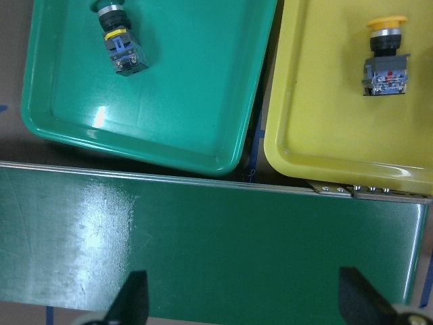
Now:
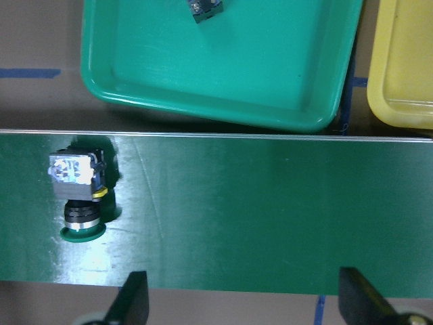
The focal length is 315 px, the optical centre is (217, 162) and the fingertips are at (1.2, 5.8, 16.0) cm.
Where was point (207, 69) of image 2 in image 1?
[133, 115]
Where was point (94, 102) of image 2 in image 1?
[34, 136]
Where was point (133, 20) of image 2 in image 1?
[72, 69]
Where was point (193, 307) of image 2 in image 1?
out of view
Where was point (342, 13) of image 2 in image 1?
[246, 76]
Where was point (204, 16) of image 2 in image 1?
[130, 71]
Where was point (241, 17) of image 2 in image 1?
[164, 74]
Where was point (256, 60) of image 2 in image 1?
[176, 110]
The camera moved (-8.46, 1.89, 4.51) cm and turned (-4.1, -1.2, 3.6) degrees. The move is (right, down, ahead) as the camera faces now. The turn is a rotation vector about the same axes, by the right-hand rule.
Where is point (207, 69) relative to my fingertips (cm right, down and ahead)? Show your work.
Match in image 1: (133, 115)
Lens distortion: small
Without the rotation = (133, 115) rotated by (4.1, 1.2, -3.6) degrees = (135, 97)
Parallax in x = 135 - 207 = -72 px
Pixels from centre = 135 - 217 = -82 px
Depth = (focal length * move right - pixels from centre * move ahead) / parallax = (315 * (-8.46) - (-82) * 4.51) / (-72) = (-2664.9 - (-369.82)) / (-72) = -2295.08 / (-72) = 31.9 cm
Right of the camera = (x - centre x) * depth / focal length = (207 - 217) * 31.9 / 315 = -1.0 cm
Down from the camera = (y - centre y) * depth / focal length = (69 - 162) * 31.9 / 315 = -9.4 cm
From the fingertips = (right, down, depth) - fingertips = (-1.0, -9.4, 31.9) - (1.2, 5.8, 16.0) = (-2.2, -15.2, 15.9) cm
Would closing now pinch that exact spot? no
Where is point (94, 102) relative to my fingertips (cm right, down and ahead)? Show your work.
Match in image 1: (34, 136)
Lens distortion: small
Without the rotation = (34, 136) rotated by (4.1, 1.2, -3.6) degrees = (39, 125)
Parallax in x = 39 - 94 = -55 px
Pixels from centre = 39 - 217 = -178 px
Depth = (focal length * move right - pixels from centre * move ahead) / parallax = (315 * (-8.46) - (-178) * 4.51) / (-55) = (-2664.9 - (-802.78)) / (-55) = -1862.12 / (-55) = 33.9 cm
Right of the camera = (x - centre x) * depth / focal length = (94 - 217) * 33.9 / 315 = -13.2 cm
Down from the camera = (y - centre y) * depth / focal length = (102 - 162) * 33.9 / 315 = -6.5 cm
From the fingertips = (right, down, depth) - fingertips = (-13.2, -6.5, 33.9) - (1.2, 5.8, 16.0) = (-14.4, -12.3, 17.9) cm
Would closing now pinch that exact spot? no
